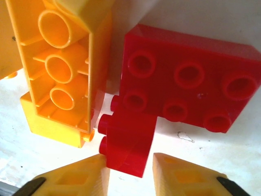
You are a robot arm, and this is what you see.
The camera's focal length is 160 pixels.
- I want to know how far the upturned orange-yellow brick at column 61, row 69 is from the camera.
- around 6.8 cm
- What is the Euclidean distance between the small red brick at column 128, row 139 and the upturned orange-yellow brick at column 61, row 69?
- around 4.1 cm
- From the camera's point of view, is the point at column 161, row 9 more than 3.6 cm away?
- yes
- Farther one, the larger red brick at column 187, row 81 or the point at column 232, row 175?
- the point at column 232, row 175
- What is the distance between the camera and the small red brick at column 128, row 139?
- around 6.8 cm
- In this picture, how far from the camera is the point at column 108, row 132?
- around 6.8 cm
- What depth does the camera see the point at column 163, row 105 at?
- around 6.5 cm
